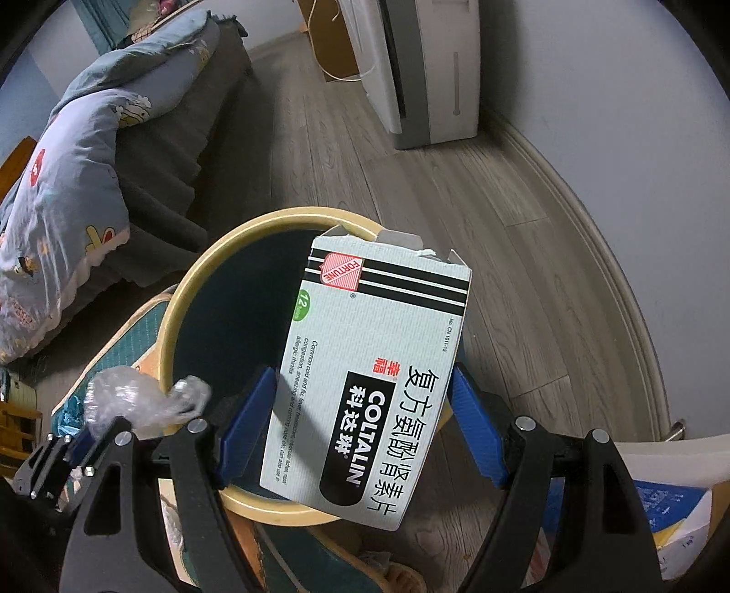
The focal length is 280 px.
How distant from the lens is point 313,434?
0.110 m

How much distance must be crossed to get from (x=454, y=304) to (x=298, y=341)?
6.7 centimetres

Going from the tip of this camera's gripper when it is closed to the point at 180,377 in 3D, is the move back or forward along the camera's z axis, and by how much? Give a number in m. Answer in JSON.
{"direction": "forward", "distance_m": 0.095}

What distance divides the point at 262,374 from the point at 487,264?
46.6cm

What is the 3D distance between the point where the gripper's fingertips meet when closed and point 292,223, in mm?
169

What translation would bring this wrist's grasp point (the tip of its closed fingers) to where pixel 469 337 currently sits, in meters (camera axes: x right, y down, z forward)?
(0.174, 0.027, 0.300)

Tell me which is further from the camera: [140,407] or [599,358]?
[599,358]

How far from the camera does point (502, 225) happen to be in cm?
49.8

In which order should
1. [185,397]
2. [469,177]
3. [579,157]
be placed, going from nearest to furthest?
[185,397] < [579,157] < [469,177]

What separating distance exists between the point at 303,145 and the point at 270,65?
131.7 cm

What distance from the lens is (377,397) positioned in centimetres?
10.9

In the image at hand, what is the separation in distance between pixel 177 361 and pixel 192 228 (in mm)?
373

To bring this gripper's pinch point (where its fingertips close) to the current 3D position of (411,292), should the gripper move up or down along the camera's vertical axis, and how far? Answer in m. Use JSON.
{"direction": "up", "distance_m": 0.039}

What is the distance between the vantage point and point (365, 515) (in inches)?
3.94

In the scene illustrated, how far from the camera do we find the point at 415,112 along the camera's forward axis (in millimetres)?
540

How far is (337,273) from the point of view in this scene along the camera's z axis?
0.119 m

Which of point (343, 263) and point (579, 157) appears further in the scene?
point (579, 157)

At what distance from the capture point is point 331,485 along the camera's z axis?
0.105m

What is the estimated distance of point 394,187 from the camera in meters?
0.589

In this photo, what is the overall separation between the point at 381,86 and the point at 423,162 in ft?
0.695

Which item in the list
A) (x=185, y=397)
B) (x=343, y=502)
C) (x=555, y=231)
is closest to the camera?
(x=343, y=502)

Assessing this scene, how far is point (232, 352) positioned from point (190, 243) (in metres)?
0.326

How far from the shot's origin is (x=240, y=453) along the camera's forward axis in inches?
2.87

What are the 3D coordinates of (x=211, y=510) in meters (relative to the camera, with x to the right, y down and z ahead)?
(-0.033, 0.047, 0.042)

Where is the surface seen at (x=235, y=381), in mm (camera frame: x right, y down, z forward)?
(-157, 104, 316)

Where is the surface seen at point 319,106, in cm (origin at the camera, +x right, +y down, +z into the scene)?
(-15.3, -70.0, 83.8)

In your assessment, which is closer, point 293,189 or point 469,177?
point 469,177
